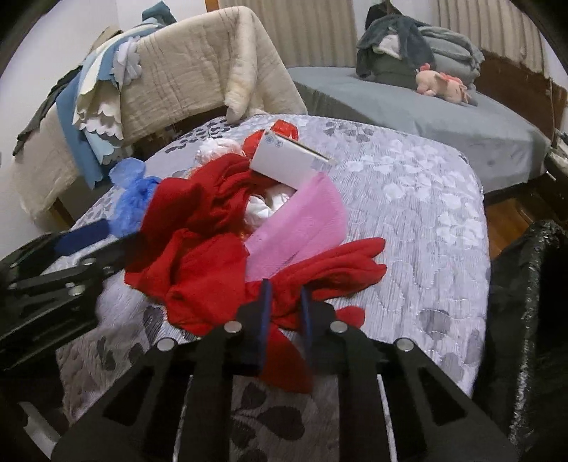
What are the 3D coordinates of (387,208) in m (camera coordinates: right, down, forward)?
(0.096, -0.023, 0.188)

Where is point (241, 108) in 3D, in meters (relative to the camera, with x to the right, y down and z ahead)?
(-0.087, -0.248, 0.379)

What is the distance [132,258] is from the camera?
0.364ft

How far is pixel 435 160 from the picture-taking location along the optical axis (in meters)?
0.234

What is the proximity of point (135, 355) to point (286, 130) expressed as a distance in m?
0.299

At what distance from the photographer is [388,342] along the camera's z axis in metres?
0.110

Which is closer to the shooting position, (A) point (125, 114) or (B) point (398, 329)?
(B) point (398, 329)

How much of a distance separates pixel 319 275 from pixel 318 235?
1.09 inches

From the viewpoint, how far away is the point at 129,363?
113 mm

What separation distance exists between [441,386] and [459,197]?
0.708 ft

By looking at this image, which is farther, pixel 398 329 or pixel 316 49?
pixel 316 49

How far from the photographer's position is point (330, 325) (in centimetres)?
8.0

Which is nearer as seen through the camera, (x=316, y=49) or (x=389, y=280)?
(x=389, y=280)

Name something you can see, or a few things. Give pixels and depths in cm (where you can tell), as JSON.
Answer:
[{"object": "black bin bag", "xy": [533, 302]}, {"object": "white box", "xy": [284, 160], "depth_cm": 14.2}, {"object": "pink sheet", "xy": [302, 220], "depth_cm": 13.5}]

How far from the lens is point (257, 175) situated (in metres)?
0.153

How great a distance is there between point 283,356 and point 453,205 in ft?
0.685

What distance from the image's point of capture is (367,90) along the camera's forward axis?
2.379 ft

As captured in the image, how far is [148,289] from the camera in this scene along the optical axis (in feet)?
0.439
